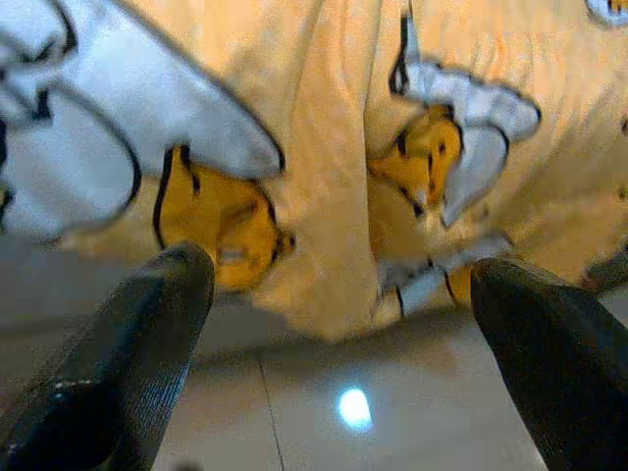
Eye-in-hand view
The straight-line distance between the surface at (490, 188) and the surface at (102, 40) is 0.401 meters.
The segment joining the surface at (59, 44) and the surface at (151, 392) has a length of 0.297 meters.
Depth-wise, of the surface at (102, 40) and the surface at (490, 188), the nearer is the surface at (102, 40).
Of the surface at (59, 44) and the surface at (382, 95), the camera is farther from the surface at (382, 95).
Ranking the surface at (151, 392) and the surface at (170, 215) by depth, the farther comes out as the surface at (170, 215).
Along the camera's viewing axis, the surface at (155, 134) is 0.307 meters out.
distance from the surface at (382, 95) to the surface at (170, 215) is roughly 0.209 meters
